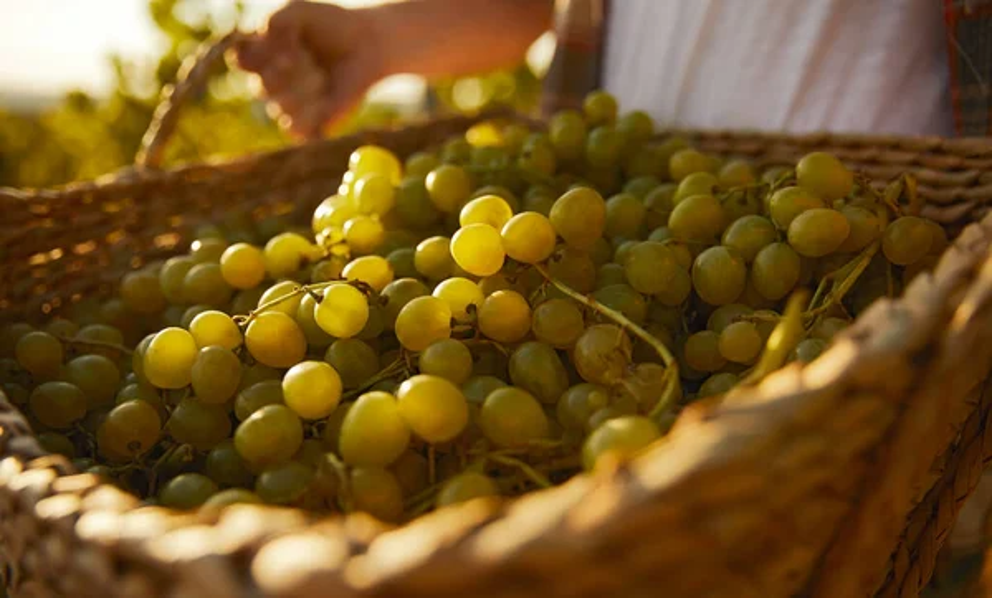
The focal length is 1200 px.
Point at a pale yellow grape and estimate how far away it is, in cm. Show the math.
Pixel: (171, 359)
Endpoints: (159, 387), (181, 329)
Apparent span = sqrt((181 - 159)^2 + (387 - 329)^2) = 62 px
Real span: about 1.9 cm
Depth = focal length * real span / apparent span = 1200 * 1.9 / 62 = 36.8 cm
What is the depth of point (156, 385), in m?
0.383
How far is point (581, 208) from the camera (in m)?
0.393
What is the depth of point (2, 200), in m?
0.479
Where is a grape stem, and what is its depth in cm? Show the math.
Pixel: (637, 331)
Endpoints: (543, 265), (680, 397)
Apparent span = sqrt((680 - 543)^2 + (397 - 265)^2) = 190 px
Real span: about 5.2 cm
Depth = focal length * real span / apparent span = 1200 * 5.2 / 190 = 32.8 cm
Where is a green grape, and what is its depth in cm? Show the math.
Pixel: (374, 431)
Endpoints: (359, 466), (389, 393)
Apparent span = sqrt((389 - 359)^2 + (466 - 393)^2) = 79 px
Real span: about 2.1 cm
Depth = focal length * real span / apparent span = 1200 * 2.1 / 79 = 31.9 cm
